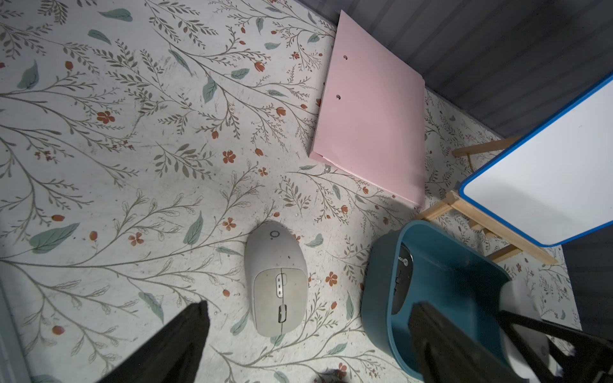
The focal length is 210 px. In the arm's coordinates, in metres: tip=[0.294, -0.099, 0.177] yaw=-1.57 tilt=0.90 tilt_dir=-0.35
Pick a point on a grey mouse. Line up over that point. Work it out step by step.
Grey mouse: pixel (275, 264)
Where the gripper would land: (250, 293)
Offset right in the picture ≈ 0.021 m
Offset up in the picture ≈ 0.026 m
Picture right, in the arm's axes = (cos(yaw), sin(yaw)) = (cos(-1.57), sin(-1.57)) = (0.001, -1.000)
Picture up, in the arm's axes = (-sin(yaw), cos(yaw)) = (1.000, 0.001)
Move = offset right · picture right + offset up · picture up = 0.021 · (0.001, -1.000) + 0.026 · (1.000, 0.001) = (0.026, -0.021) m
Goal = tip + move = (0.294, -0.099) + (0.026, -0.021) = (0.320, -0.120) m
Length of the move = √(0.026² + (-0.021)²) = 0.033 m
Lined up already (within 0.02 m)? 0.033 ≥ 0.02, so no
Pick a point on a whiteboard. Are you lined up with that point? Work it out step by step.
Whiteboard: pixel (543, 188)
Where the gripper would land: (250, 293)
Offset right in the picture ≈ 0.349 m
Offset up in the picture ≈ 0.116 m
Picture right, in the arm's axes = (cos(yaw), sin(yaw)) = (cos(-1.57), sin(-1.57)) = (0.001, -1.000)
Picture up, in the arm's axes = (-sin(yaw), cos(yaw)) = (1.000, 0.001)
Move = offset right · picture right + offset up · picture up = 0.349 · (0.001, -1.000) + 0.116 · (1.000, 0.001) = (0.116, -0.349) m
Goal = tip + move = (0.294, -0.099) + (0.116, -0.349) = (0.410, -0.448) m
Length of the move = √(0.116² + (-0.349)²) = 0.368 m
Lined up (within 0.02 m)? 0.368 ≥ 0.02, so no
